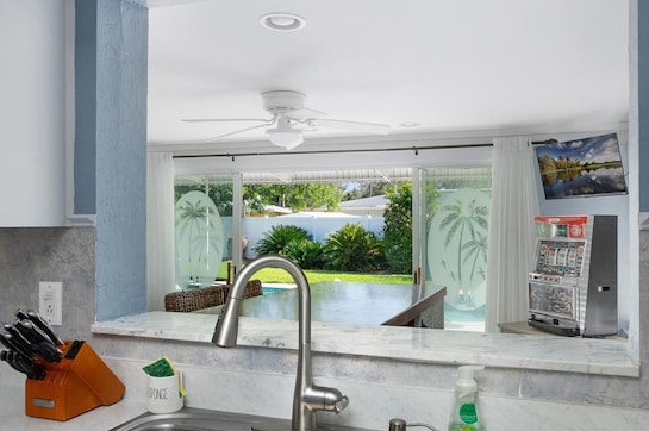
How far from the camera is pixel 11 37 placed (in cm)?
134

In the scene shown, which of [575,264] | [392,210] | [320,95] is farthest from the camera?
[392,210]

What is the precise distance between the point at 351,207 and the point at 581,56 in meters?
8.91

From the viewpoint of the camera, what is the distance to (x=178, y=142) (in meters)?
6.55

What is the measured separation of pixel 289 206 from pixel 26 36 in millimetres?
11045

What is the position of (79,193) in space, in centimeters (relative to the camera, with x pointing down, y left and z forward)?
(-6, 65, 148)

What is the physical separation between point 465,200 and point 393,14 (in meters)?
3.45

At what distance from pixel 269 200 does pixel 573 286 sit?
9.29 meters

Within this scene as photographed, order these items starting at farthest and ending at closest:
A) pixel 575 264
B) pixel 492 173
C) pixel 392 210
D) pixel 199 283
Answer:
pixel 392 210 > pixel 199 283 > pixel 492 173 > pixel 575 264

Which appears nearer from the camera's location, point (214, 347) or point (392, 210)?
point (214, 347)

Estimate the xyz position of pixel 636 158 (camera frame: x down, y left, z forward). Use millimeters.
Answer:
(-111, -613, 1092)

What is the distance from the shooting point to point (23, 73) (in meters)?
1.37

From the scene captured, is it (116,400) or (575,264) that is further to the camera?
(575,264)

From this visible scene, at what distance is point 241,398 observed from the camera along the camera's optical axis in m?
1.32

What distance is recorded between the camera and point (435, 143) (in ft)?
18.8

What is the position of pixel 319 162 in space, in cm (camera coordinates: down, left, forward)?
(-59, 5, 624)

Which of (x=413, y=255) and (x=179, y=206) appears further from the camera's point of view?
(x=179, y=206)

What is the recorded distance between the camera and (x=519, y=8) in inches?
100

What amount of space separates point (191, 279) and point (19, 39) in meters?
5.68

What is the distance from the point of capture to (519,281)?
5.41m

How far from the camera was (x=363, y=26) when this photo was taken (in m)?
2.78

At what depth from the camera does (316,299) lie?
336 cm

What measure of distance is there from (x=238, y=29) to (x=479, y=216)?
3.67m
